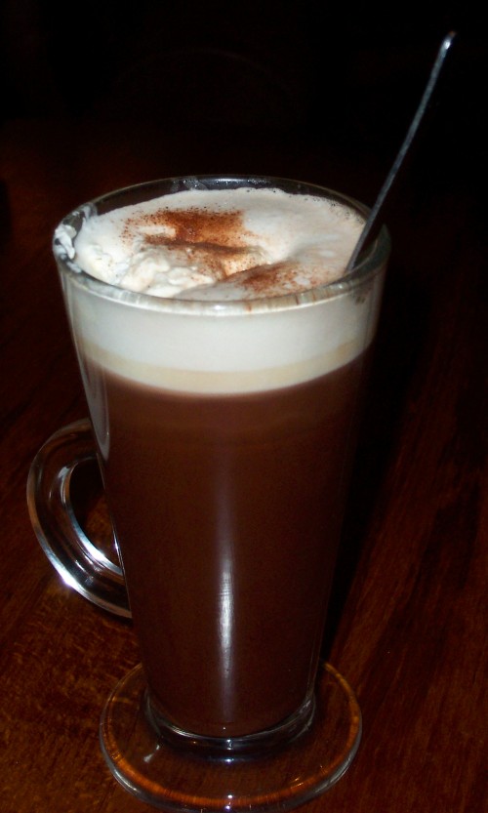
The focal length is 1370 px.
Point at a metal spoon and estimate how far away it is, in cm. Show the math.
Location: (402, 152)
Edges: (349, 269), (453, 31)
Span in the image = √((453 − 349)² + (269 − 31)²) = 260 px
Physical span ≈ 6.1 cm
Distance = focal length × physical span ÷ span in the image = 1370 × 6.1 ÷ 260 = 32.1 cm
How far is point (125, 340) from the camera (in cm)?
32.0
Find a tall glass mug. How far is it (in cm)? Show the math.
Location: (214, 518)
Edges: (204, 177), (223, 806)
Span in the image = √((223 − 204)² + (806 − 177)²) = 629 px
Physical span ≈ 16.3 cm
Distance = focal length × physical span ÷ span in the image = 1370 × 16.3 ÷ 629 = 35.5 cm
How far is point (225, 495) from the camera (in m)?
0.337
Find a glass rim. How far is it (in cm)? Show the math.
Location: (219, 305)
Edges: (52, 244), (388, 253)
Span in the image = √((388 − 52)² + (253 − 244)²) = 336 px
Physical span ≈ 7.9 cm
Distance = focal length × physical span ÷ span in the image = 1370 × 7.9 ÷ 336 = 32.2 cm
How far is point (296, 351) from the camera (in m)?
0.318
